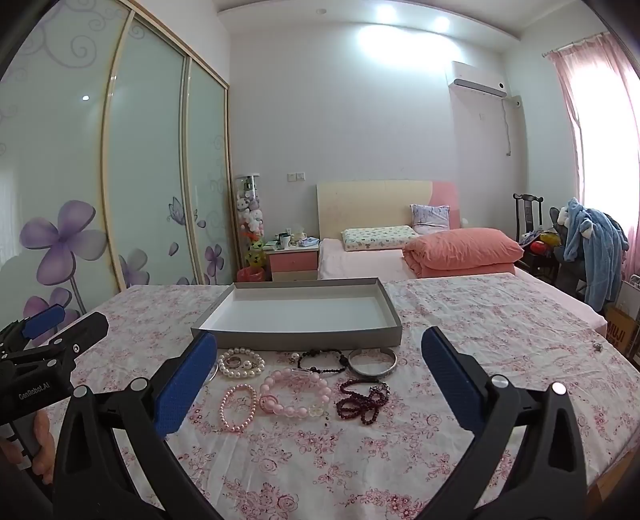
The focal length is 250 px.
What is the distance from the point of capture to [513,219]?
235.2cm

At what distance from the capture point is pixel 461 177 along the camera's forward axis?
2273 millimetres

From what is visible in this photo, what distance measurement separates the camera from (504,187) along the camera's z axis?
226.5cm

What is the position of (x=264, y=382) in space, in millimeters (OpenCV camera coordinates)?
(-68, 151, 272)

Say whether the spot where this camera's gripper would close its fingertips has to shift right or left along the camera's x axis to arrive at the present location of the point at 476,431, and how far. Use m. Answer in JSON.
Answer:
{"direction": "right", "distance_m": 0.048}

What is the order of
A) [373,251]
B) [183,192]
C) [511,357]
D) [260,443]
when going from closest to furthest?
[260,443] < [511,357] < [183,192] < [373,251]

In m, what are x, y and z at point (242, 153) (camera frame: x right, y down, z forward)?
(-0.797, -1.090, 2.287)

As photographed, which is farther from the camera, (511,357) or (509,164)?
(509,164)

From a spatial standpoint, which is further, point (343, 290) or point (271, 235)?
point (271, 235)

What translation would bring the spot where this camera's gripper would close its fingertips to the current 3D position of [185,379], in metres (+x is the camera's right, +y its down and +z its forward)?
(-0.051, 0.008, -0.055)

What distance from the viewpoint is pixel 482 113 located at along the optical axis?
2052mm

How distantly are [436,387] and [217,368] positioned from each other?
11.31 inches

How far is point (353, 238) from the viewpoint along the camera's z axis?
6.752ft

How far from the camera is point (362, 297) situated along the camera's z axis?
49.8 centimetres

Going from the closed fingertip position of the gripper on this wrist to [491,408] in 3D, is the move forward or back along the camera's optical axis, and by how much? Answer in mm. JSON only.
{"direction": "back", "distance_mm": 80}

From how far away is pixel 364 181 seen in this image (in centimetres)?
233.4

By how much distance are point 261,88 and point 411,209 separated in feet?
6.590

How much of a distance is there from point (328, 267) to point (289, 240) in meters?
0.738

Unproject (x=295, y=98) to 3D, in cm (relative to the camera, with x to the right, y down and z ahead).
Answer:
(-24.9, -164.4, 213.1)

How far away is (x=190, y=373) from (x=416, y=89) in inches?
115.35

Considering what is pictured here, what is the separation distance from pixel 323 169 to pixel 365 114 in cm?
73.5

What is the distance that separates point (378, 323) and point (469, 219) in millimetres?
2594

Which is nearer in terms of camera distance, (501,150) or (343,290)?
(343,290)

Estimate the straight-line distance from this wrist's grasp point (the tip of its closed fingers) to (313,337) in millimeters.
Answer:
214

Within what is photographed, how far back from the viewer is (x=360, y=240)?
6.564 feet

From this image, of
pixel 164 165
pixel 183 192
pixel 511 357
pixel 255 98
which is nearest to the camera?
pixel 511 357

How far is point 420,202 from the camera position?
229.2 centimetres
